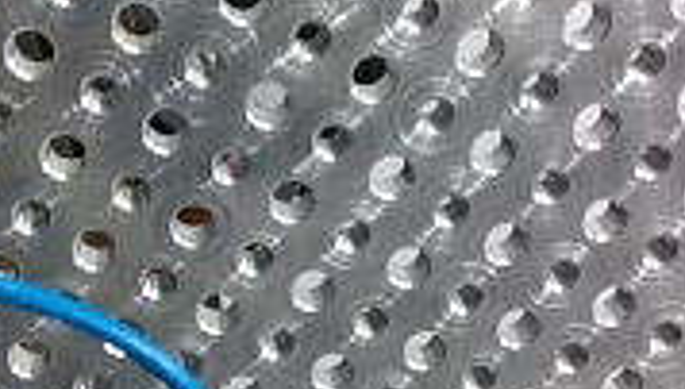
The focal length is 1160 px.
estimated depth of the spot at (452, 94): 226 millimetres
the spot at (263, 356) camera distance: 240 millimetres
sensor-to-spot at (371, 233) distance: 233 millimetres
